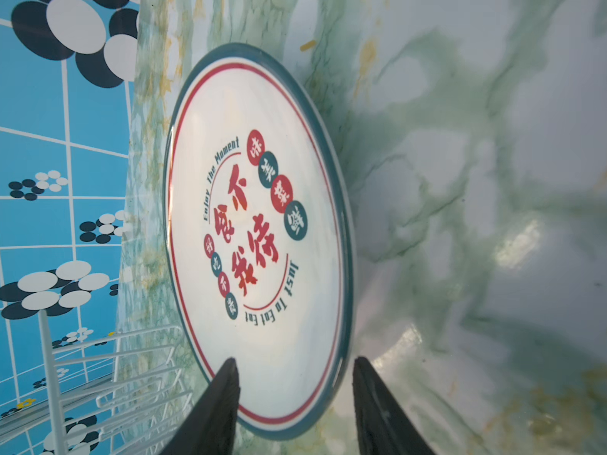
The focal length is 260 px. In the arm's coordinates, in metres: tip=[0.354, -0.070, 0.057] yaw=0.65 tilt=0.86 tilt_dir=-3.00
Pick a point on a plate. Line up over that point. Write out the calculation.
Plate: pixel (259, 231)
Spot straight below the gripper: (325, 348)
Gap right in the image ~ -0.058 m
Gap up in the image ~ 0.041 m
Image right, in the arm's axes = (cos(yaw), sin(yaw)) = (cos(0.65), sin(0.65)) = (0.796, 0.605)
Image up, in the arm's axes = (-sin(yaw), cos(yaw)) = (-0.605, 0.796)
Move = gap right * image right + gap up * image up = -0.058 * (0.796, 0.605) + 0.041 * (-0.605, 0.796) = (-0.071, -0.002) m
New position = tip + move = (0.354, -0.070) + (-0.071, -0.002) = (0.283, -0.072) m
Distance to move = sqrt((-0.071)**2 + (-0.002)**2) = 0.071 m
Lined up already (within 0.02 m)? 0.071 >= 0.02, so no
